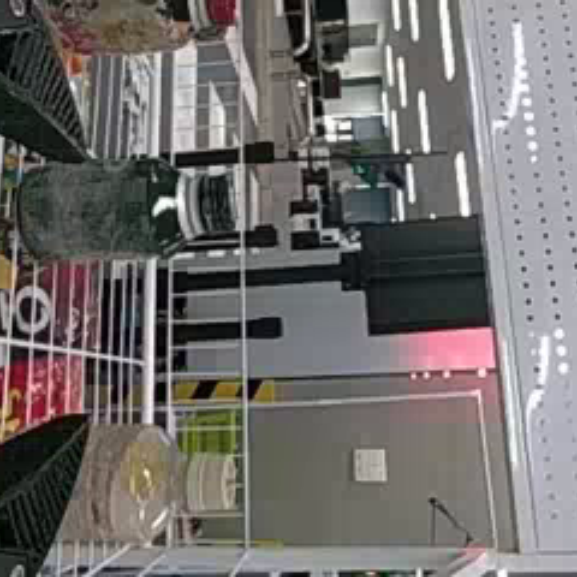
Guess the length of the dark green bottle located at (92, 210). Report lengths in m.

The estimate for the length of the dark green bottle located at (92, 210) is 0.133 meters.

With the gripper opened to 0.09 meters, will the dark green bottle located at (92, 210) fit between the fingers? (yes/no)

yes

